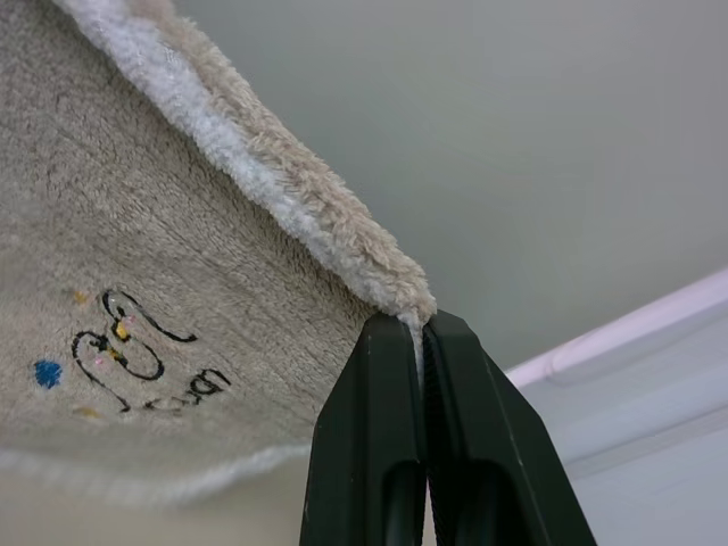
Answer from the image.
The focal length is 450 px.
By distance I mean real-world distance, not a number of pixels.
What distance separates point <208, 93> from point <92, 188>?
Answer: 0.050 metres
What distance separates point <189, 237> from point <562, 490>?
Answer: 0.089 metres
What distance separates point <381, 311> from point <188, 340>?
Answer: 0.069 metres
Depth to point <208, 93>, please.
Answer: 0.080 metres
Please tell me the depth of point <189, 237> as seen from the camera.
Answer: 0.105 metres
